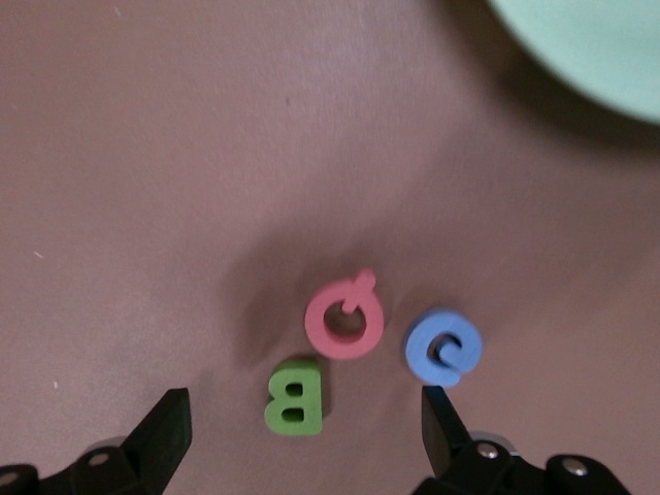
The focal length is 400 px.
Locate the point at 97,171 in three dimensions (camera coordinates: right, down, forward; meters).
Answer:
(-0.097, -0.032, 0.163)

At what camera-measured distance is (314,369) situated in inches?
6.71

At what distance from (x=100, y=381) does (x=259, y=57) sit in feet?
0.51

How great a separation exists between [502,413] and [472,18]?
0.549 ft

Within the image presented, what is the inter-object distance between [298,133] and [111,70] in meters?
0.08

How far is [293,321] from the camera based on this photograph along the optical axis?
0.17m

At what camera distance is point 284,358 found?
6.94 inches

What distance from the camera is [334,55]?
15.5 cm

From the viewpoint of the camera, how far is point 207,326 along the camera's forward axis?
17.4cm

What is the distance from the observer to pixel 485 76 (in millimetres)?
155

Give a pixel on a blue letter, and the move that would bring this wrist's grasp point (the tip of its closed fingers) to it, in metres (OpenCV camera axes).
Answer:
[443,348], offset (0.058, -0.018, 0.005)

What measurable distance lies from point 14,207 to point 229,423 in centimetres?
13.1

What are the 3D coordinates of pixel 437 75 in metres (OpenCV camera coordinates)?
(0.041, -0.068, 0.156)

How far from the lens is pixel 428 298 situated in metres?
0.17

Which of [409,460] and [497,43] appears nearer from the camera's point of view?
[497,43]

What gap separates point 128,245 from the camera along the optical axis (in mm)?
168

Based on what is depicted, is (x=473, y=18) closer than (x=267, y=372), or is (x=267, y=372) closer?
(x=473, y=18)
